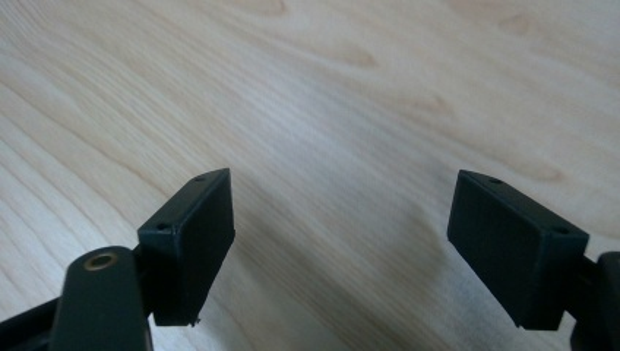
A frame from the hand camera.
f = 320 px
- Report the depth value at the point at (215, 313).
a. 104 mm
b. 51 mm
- a
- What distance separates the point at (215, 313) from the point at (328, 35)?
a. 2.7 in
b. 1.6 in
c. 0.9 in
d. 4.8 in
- d
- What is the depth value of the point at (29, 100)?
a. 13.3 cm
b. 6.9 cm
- a
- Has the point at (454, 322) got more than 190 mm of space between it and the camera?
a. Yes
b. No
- b
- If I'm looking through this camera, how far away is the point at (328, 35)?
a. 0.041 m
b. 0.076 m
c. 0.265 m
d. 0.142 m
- d
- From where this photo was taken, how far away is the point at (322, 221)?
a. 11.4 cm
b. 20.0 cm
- a
